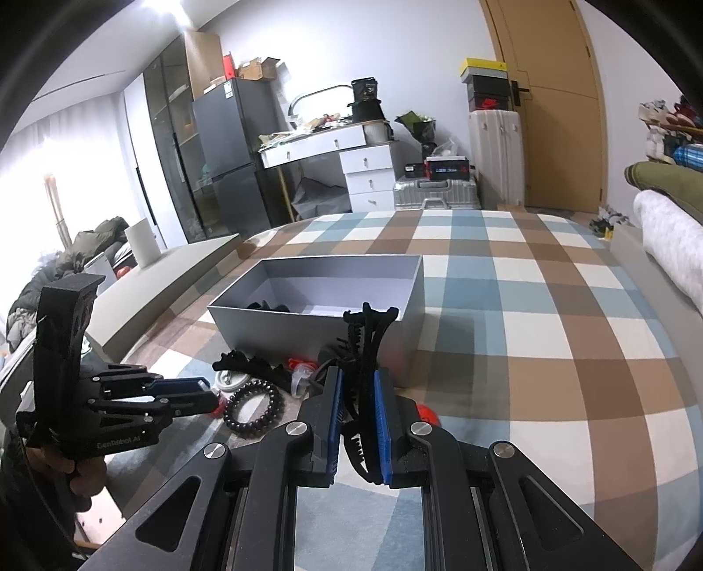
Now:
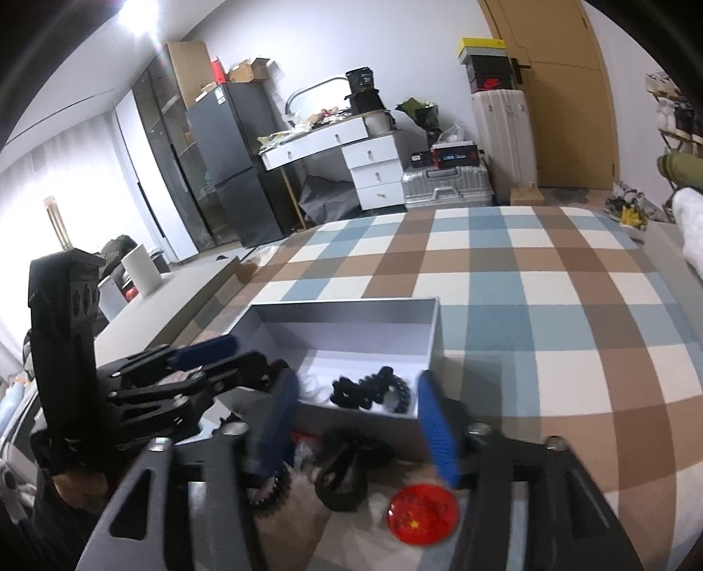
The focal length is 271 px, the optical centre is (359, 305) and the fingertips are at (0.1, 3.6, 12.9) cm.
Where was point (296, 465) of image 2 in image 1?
[293, 388]
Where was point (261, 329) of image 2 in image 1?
[264, 284]
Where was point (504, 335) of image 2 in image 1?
[476, 299]
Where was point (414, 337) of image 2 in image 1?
[399, 291]
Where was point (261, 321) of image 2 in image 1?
[266, 277]
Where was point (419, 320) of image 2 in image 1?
[403, 275]
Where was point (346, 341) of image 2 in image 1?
[339, 294]
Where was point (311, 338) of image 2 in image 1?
[309, 292]
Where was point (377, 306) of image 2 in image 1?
[369, 261]
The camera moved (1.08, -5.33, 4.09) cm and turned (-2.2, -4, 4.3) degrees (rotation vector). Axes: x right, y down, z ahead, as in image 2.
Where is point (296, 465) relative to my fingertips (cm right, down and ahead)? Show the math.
In image 1: (293, 388)
Lens distortion: too large to triangulate
Estimated depth ≈ 16.6 cm
Right of the camera ≈ -4.5 cm
Down from the camera ≈ 11.5 cm
Offset = (right, down, depth) - fingertips = (-4.5, 11.5, 16.6) - (0.1, 3.6, 12.9) = (-4.6, 7.9, 3.7) cm
Between the fingers? no
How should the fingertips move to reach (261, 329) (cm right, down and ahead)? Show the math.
In image 1: (264, 284)
Lens distortion: small
With the camera's turn undone = (264, 284) rotated by (2.2, 4, -4.3) degrees = (283, 280)
Shift in y = 280 - 329 = -49 px
Pixels from centre = 280 - 305 = -25 px
Depth = (focal length · move down - pixels from centre · move ahead) / shift = (271 · (-5.33) - (-25) · 4.09) / (-49) = (-1444.43 - (-102.25)) / (-49) = -1342.18 / (-49) = 27.4 cm
Right of the camera ≈ -10.4 cm
Down from the camera ≈ 2.6 cm
Offset = (right, down, depth) - fingertips = (-10.4, 2.6, 27.4) - (0.1, 3.6, 12.9) = (-10.5, -1.0, 14.5) cm
Between the fingers? no
